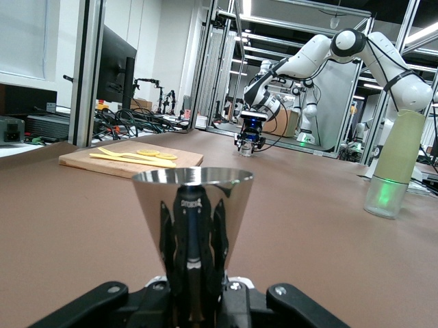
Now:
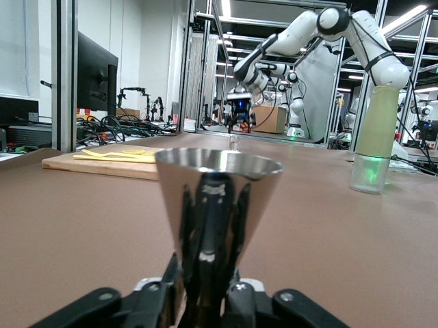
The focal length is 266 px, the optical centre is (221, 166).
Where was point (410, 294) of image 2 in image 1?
out of view
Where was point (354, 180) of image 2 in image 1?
[369, 201]
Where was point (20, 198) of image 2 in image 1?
[39, 200]
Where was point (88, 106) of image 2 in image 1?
[104, 98]
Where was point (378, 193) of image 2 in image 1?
[393, 218]
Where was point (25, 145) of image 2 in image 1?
[42, 136]
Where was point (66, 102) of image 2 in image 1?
[85, 97]
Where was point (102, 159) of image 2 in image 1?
[118, 159]
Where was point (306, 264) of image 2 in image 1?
[325, 302]
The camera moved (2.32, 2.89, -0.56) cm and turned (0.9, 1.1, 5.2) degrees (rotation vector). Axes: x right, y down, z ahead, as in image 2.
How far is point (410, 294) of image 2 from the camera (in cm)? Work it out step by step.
Match in image 1: out of view, so can't triangulate
Depth by eye ≈ 22.6 cm
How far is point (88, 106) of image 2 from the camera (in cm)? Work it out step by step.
Match in image 1: (104, 98)
Lens distortion: small
Corrected for the turn = (104, 98) rotated by (-0.9, -1.1, -5.2) degrees = (93, 113)
Disparity in y = 113 - 106 = 7 px, too small to triangulate
Depth by eye ≈ 124.6 cm
